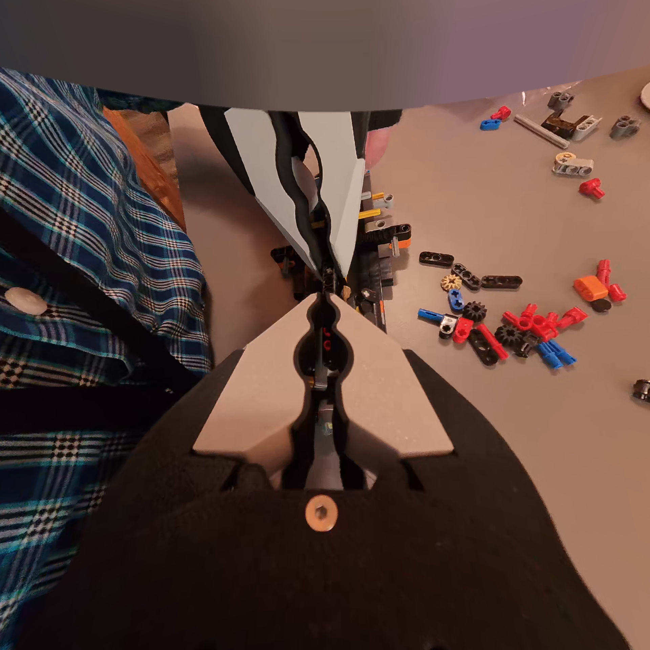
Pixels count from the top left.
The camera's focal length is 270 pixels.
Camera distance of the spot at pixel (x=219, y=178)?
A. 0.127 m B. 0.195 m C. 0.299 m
C
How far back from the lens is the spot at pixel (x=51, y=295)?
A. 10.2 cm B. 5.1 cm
A
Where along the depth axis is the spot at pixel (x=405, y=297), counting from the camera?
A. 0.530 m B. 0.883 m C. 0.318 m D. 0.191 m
D
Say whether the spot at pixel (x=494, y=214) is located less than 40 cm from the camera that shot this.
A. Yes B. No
A
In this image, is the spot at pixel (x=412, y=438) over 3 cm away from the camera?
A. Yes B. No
A
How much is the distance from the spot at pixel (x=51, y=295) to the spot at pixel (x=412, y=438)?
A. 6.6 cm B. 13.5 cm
B
